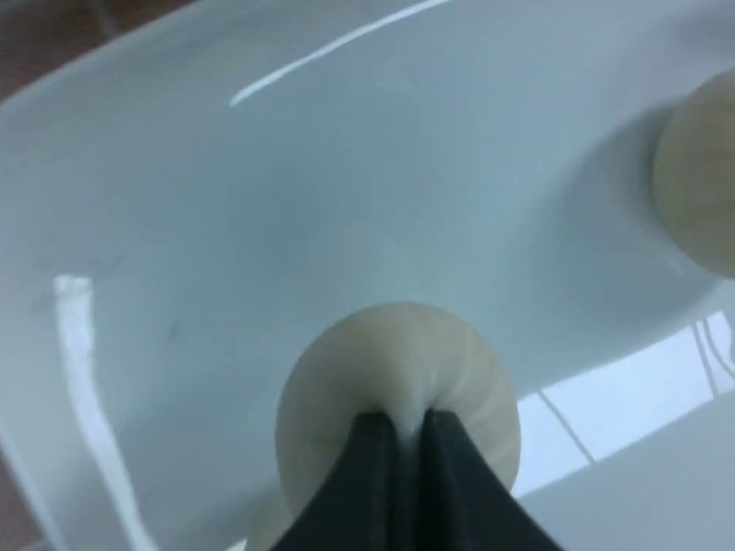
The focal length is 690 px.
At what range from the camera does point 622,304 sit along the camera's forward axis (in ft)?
0.609

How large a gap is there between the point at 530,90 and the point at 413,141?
0.103 ft

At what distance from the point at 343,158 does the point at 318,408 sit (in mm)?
68

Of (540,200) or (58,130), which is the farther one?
(540,200)

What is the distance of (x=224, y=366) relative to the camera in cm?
17.0

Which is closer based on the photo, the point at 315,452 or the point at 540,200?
the point at 315,452

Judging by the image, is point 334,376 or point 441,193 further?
point 441,193

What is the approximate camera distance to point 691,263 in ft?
0.613

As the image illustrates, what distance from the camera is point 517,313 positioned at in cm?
18.1

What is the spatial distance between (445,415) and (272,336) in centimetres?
6.8

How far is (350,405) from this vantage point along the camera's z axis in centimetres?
11.5

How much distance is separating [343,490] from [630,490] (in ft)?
0.454

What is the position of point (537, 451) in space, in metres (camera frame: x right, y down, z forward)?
(0.047, 0.049, 0.190)

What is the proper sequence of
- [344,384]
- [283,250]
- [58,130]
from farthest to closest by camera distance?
1. [283,250]
2. [58,130]
3. [344,384]

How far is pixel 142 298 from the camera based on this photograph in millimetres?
163

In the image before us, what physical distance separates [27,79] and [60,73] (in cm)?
1.4

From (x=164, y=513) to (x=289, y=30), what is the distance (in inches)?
4.72

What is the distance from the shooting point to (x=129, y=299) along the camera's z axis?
0.533ft

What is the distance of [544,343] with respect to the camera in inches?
7.25

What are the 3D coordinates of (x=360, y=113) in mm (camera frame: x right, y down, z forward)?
(-2, -38, 163)

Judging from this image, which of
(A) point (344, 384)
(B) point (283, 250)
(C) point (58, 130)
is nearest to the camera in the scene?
(A) point (344, 384)

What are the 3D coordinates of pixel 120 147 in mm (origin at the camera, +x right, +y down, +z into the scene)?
(-54, -28, 152)

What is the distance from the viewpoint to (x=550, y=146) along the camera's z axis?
0.567 ft
